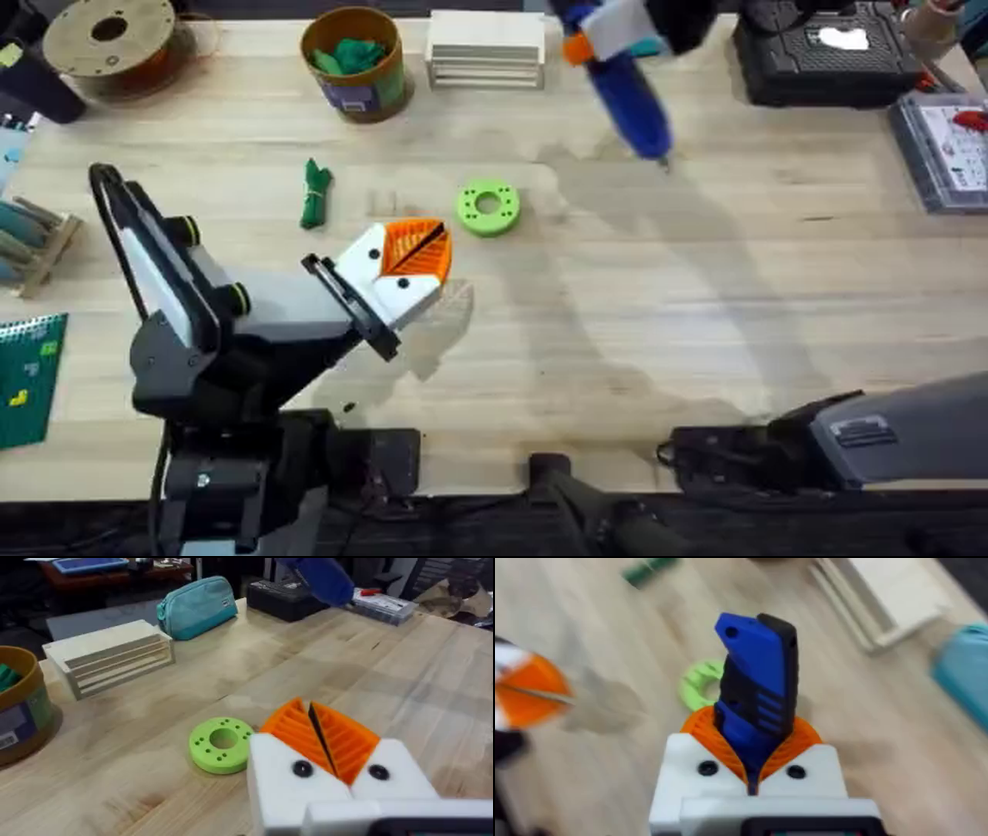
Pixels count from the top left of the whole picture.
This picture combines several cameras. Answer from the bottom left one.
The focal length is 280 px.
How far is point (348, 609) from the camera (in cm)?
82.3
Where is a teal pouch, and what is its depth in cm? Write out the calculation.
Location: (196, 605)
Endpoints: (185, 585), (206, 630)
Apparent size = sqrt((206 - 185)^2 + (630 - 585)^2) = 50 px
Real size ≈ 10.6 cm
Depth = focal length * real size / apparent size = 280 * 10.6 / 50 = 59.4 cm
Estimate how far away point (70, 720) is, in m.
0.406
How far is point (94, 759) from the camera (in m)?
0.354
